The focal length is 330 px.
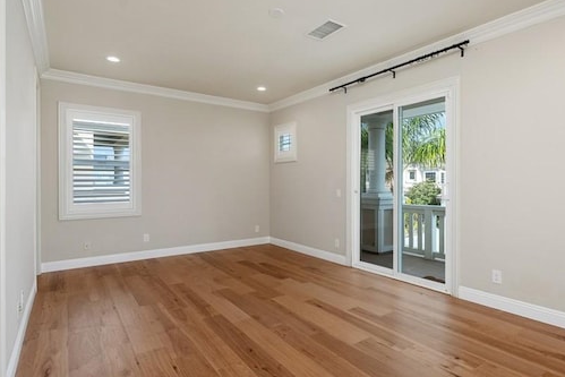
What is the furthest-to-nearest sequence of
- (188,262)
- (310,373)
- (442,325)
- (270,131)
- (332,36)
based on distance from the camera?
(270,131) > (188,262) > (332,36) > (442,325) > (310,373)

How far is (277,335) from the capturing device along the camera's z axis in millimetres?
2644

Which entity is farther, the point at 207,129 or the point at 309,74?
the point at 207,129

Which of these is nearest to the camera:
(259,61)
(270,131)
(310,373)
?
(310,373)

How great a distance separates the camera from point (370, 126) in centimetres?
455

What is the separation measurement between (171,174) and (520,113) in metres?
4.79

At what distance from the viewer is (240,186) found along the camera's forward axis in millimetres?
6232

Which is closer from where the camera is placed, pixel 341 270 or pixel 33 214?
pixel 33 214

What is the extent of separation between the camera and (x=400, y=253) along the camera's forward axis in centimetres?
408

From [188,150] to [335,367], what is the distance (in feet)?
14.4

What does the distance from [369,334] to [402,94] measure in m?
2.76

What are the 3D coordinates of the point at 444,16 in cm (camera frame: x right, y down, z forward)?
(146, -155, 287)

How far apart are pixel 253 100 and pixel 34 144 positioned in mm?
3368

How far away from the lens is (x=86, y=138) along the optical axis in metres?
4.87

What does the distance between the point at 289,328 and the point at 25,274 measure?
2.30 meters

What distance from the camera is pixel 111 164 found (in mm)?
5043

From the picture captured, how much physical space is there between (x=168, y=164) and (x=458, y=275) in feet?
14.6

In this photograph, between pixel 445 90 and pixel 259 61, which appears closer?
pixel 445 90

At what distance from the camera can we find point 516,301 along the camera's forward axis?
288cm

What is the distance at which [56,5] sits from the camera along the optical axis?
2.89 meters

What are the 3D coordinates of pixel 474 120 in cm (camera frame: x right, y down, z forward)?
(193, -68, 319)

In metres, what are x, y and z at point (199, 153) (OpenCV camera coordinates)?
(-1.40, -0.60, 5.78)

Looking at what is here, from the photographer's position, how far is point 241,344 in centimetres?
252
